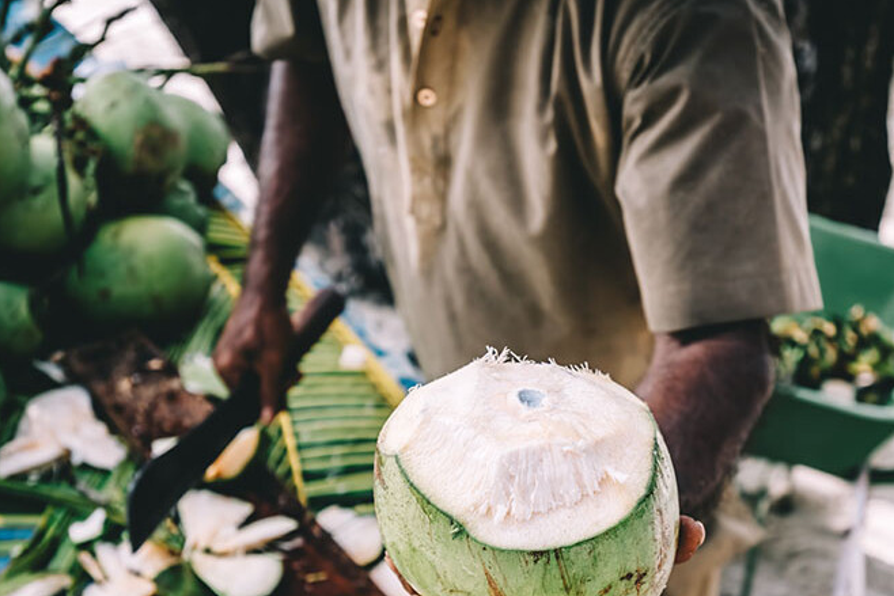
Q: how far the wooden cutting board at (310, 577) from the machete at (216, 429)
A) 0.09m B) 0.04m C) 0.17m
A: C
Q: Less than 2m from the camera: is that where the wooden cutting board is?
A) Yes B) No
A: A
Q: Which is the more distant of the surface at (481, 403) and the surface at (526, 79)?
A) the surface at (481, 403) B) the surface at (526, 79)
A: B
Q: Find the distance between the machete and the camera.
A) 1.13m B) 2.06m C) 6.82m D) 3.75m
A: A
